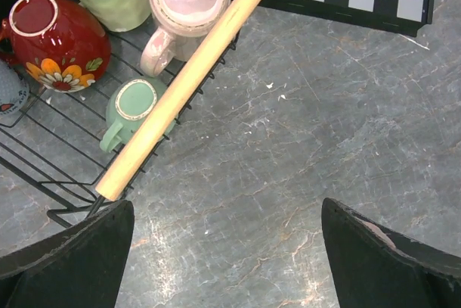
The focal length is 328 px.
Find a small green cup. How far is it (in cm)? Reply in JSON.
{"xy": [131, 105], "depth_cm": 37.1}
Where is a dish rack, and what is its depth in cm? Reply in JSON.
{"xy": [67, 147], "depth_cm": 45.0}
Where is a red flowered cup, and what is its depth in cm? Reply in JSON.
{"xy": [55, 41], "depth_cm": 36.2}
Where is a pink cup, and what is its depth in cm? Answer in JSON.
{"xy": [182, 10], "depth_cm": 32.6}
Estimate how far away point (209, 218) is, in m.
0.45
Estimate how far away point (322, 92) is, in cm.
47.9
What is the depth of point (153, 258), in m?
0.44
